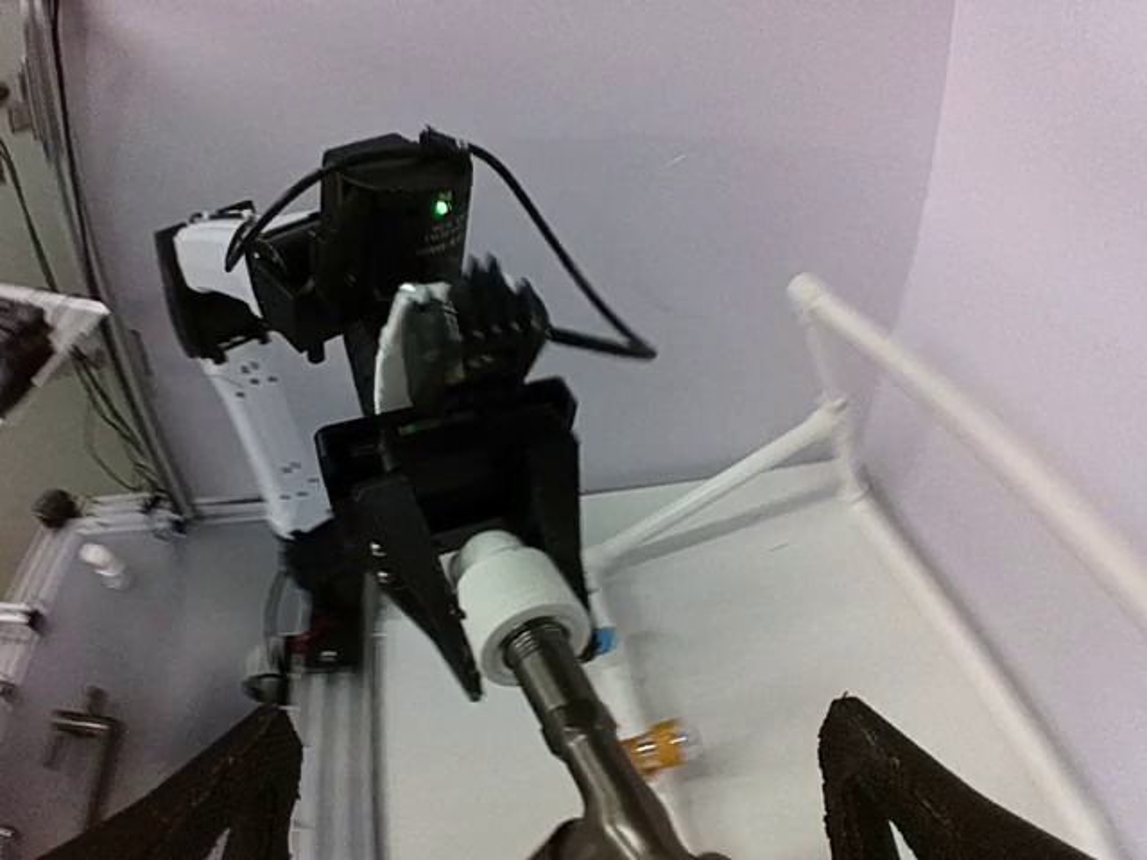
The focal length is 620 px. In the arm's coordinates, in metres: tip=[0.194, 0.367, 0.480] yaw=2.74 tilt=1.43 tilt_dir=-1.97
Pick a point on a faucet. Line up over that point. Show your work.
Faucet: at (603, 771)
Going straight down, the gripper lands at: (563, 845)
Gap right in the picture ≈ 0.010 m
Gap up in the picture ≈ 0.017 m
Picture right, in the arm's axes = (cos(yaw), sin(yaw)) = (cos(2.74), sin(2.74)) = (-0.920, 0.391)
Picture up, in the arm's axes = (-sin(yaw), cos(yaw)) = (-0.391, -0.920)
Move = gap right × picture right + gap up × picture up = 0.010 × (-0.920, 0.391) + 0.017 × (-0.391, -0.920) = (-0.016, -0.012) m
Target = tip + move = (0.194, 0.367) + (-0.016, -0.012) = (0.178, 0.355) m
Distance to move = √((-0.016)² + (-0.012)²) = 0.02000 m
Lined up before the move (within 0.02 m)? 0.02000 ≥ 0.02, so no
